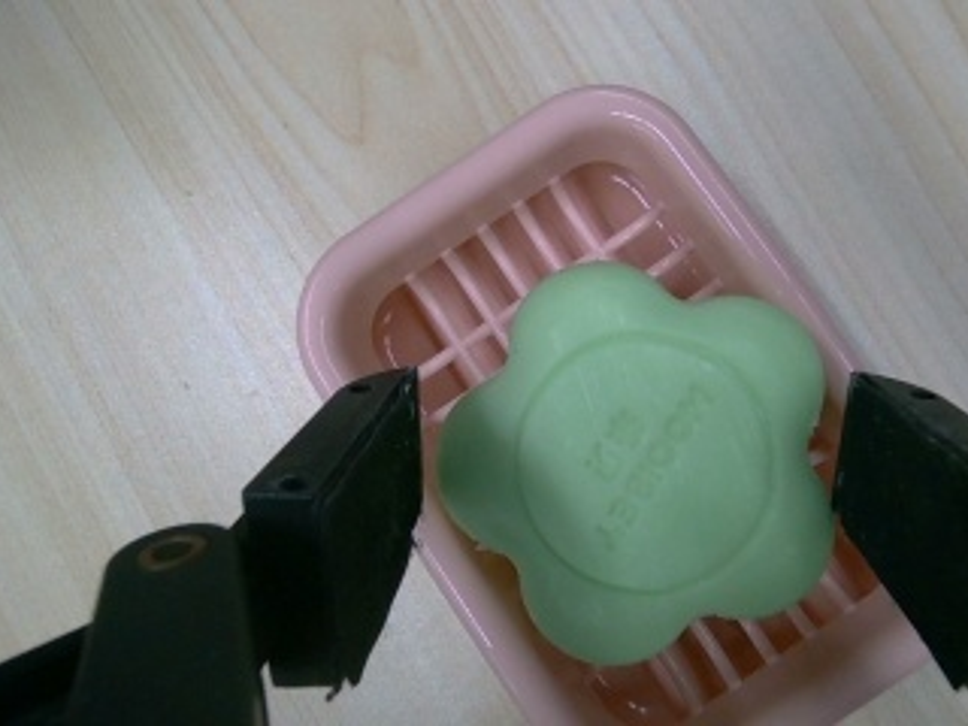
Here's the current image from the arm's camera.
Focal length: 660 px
Set the gripper width for the green flower-shaped soap at (636, 467): how wide is it?
a) 0.108 m
b) 0.057 m
c) 0.030 m
d) 0.016 m
Answer: b
Need depth of the pink soap dish at (379, 304) from the camera.
a) 0.129 m
b) 0.068 m
Answer: a
